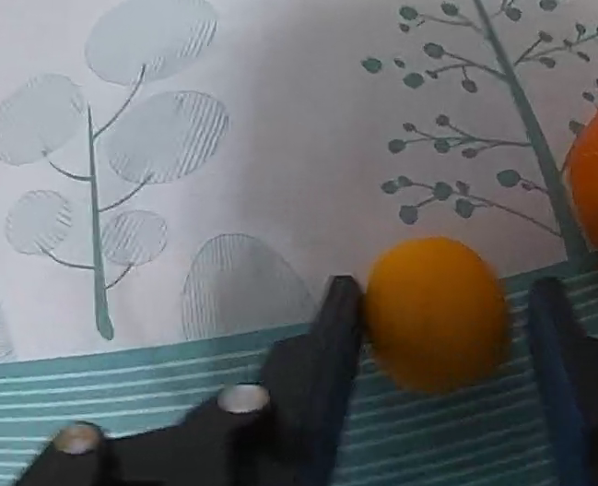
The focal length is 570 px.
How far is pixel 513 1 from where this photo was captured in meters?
0.15

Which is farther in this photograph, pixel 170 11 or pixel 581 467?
pixel 170 11

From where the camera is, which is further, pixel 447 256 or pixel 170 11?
pixel 170 11

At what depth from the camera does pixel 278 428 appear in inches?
3.32

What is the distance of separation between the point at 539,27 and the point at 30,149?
16.3 centimetres

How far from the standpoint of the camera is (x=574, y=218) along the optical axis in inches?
5.49

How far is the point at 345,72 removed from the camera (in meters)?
0.16

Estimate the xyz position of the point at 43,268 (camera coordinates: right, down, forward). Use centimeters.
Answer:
(-7.5, 1.0, 15.5)

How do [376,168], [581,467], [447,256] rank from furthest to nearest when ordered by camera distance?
[376,168] → [447,256] → [581,467]

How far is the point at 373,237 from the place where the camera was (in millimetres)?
146

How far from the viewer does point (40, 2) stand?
6.90 inches

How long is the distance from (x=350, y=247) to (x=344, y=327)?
0.137ft

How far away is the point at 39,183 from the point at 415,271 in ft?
0.38

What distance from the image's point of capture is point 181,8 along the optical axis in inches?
6.57

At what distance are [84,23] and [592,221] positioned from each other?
0.540 ft

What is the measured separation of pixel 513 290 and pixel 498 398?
0.093 feet

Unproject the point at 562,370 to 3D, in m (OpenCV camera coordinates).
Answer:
(0.043, 0.023, 0.086)

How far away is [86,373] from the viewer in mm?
147

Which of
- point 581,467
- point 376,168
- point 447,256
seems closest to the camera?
point 581,467

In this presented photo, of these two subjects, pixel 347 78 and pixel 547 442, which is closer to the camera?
pixel 547 442

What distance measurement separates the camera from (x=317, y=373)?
9.5cm

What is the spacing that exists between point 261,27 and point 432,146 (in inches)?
2.49

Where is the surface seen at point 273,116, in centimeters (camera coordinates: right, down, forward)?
(-0.8, -3.5, 15.5)
